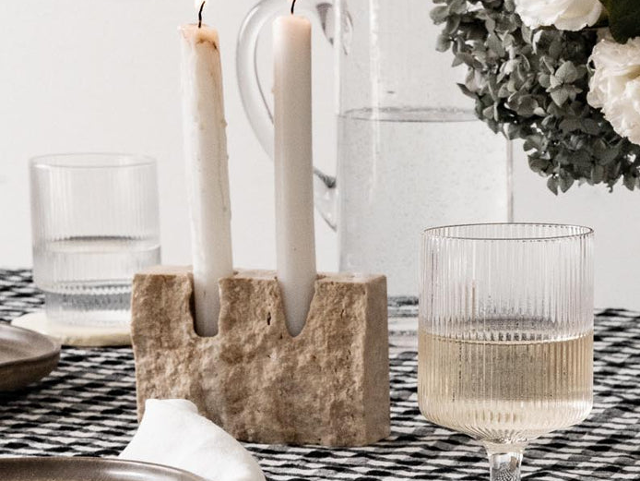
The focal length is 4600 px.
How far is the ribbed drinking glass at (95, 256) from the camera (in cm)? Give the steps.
Opposite edges: (94, 153), (94, 332)
Physical size ~ 10.4 cm
Size in pixels = 332 - 153 = 179 px
Depth = focal length * physical size / size in pixels = 4600 * 10.4 / 179 = 267.3 cm
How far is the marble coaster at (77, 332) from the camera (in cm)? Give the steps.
Opposite edges: (11, 321), (131, 343)
Physical size ~ 7.1 cm
Size in pixels = sqrt((131 - 11)**2 + (343 - 321)**2) = 122 px
Depth = focal length * physical size / size in pixels = 4600 * 7.1 / 122 = 267.7 cm
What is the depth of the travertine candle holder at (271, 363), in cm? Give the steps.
Opposite edges: (132, 352), (388, 363)
Physical size ~ 13.6 cm
Size in pixels = sqrt((388 - 132)**2 + (363 - 352)**2) = 256 px
Depth = focal length * physical size / size in pixels = 4600 * 13.6 / 256 = 244.4 cm
